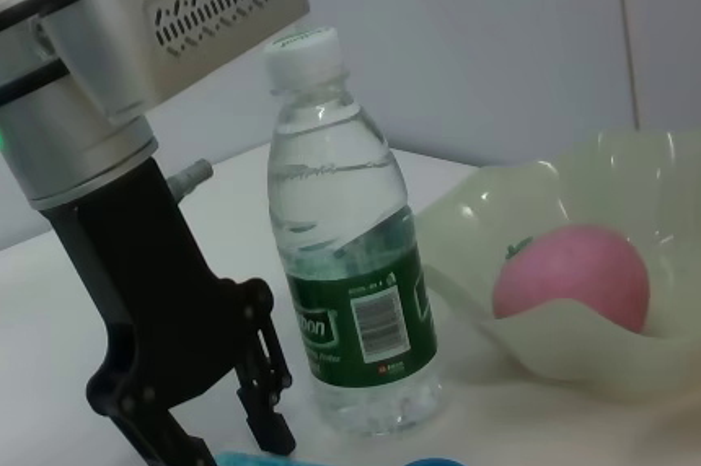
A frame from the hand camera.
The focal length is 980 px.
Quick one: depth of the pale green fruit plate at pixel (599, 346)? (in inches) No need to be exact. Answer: 15 inches.
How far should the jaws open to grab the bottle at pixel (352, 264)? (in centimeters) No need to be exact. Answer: 6 centimeters.
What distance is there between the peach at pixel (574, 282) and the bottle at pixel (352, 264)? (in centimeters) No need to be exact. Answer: 10 centimeters.
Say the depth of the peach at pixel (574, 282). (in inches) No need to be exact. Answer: 17 inches.
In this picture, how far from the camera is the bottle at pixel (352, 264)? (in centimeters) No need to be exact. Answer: 40 centimeters.
